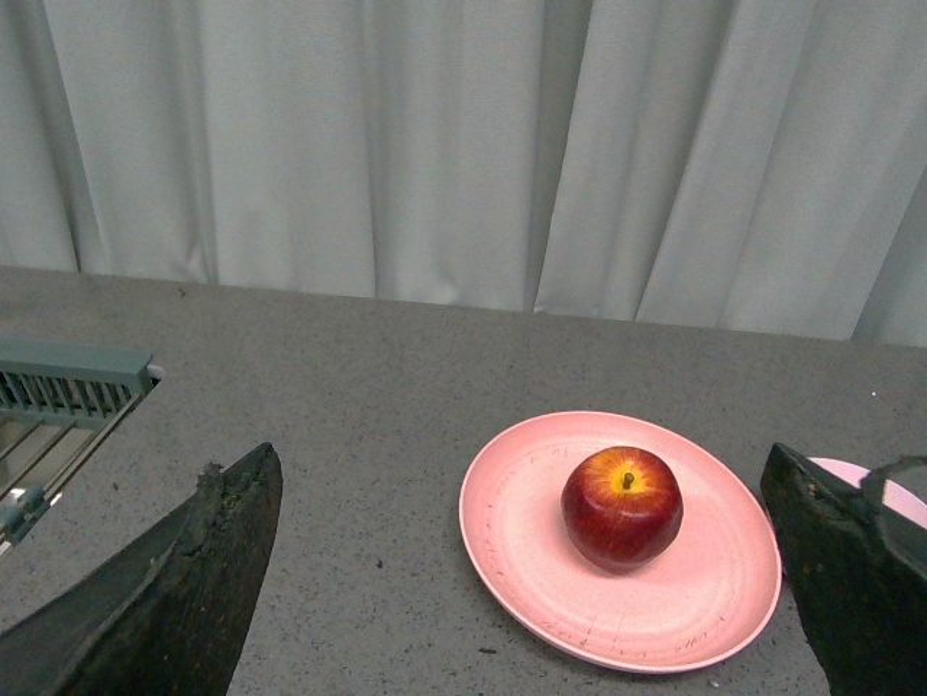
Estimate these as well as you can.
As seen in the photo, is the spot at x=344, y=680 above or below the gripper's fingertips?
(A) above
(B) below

(B) below

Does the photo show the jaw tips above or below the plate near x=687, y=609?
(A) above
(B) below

(A) above

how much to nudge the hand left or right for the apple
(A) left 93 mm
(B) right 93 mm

(B) right 93 mm

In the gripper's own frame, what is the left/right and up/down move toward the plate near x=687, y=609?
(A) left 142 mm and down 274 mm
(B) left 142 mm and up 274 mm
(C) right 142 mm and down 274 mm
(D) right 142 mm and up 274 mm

(C) right 142 mm and down 274 mm

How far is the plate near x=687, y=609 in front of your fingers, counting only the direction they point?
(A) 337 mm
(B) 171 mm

(B) 171 mm

